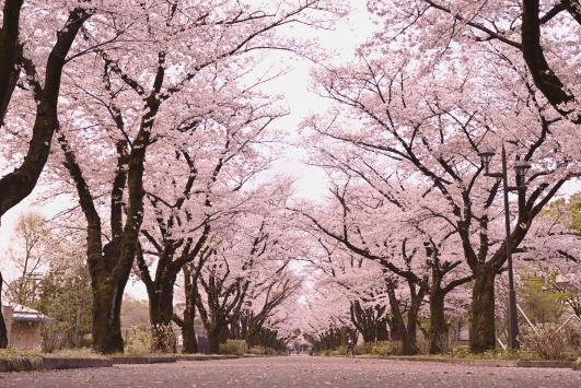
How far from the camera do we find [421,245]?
27.7 metres

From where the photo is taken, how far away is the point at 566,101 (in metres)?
10.7

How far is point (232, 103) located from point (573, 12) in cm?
1391

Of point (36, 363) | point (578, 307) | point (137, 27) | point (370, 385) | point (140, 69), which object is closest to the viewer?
point (370, 385)

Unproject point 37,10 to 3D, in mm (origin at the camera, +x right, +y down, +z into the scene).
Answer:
(-6145, -4469, 15134)

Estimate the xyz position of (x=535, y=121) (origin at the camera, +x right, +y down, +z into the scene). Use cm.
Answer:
(755, -222, 1926)

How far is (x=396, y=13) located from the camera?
13998mm

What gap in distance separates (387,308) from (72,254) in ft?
62.0

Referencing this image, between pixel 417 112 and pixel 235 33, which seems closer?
pixel 235 33

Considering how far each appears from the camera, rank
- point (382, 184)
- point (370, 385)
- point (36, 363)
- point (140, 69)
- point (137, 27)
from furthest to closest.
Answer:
point (382, 184) > point (140, 69) > point (137, 27) > point (36, 363) > point (370, 385)

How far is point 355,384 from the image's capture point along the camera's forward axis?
6008mm

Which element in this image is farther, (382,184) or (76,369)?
(382,184)

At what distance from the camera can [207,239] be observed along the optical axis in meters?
28.4

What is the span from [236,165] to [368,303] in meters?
14.9

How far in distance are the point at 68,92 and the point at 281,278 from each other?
28.7m

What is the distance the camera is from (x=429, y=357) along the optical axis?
21.5m

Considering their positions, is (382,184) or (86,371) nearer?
(86,371)

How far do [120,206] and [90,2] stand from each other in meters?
7.95

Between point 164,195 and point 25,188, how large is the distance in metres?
15.3

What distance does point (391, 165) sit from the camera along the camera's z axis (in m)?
29.4

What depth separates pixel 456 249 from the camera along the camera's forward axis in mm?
27963

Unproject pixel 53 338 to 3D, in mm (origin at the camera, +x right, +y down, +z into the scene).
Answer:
(-6113, 3718, 16147)

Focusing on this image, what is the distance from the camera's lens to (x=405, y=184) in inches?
1166
